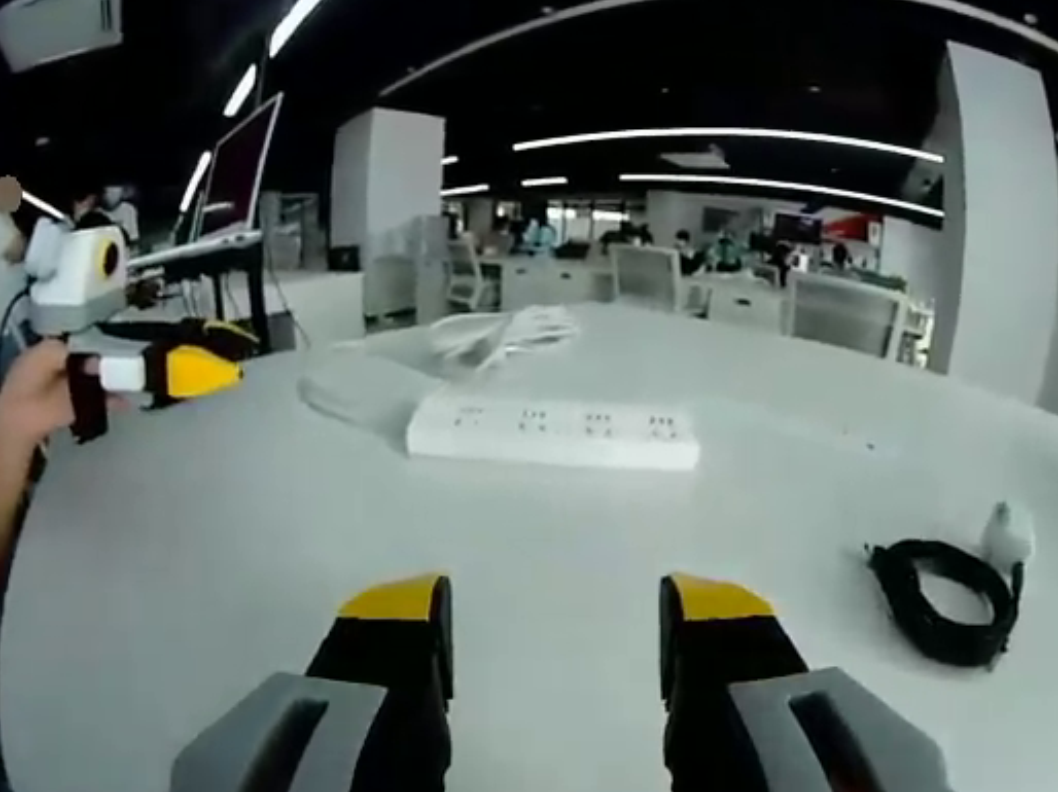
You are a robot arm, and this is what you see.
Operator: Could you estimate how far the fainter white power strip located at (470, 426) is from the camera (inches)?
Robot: 11.5
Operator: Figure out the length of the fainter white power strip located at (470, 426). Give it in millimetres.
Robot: 198
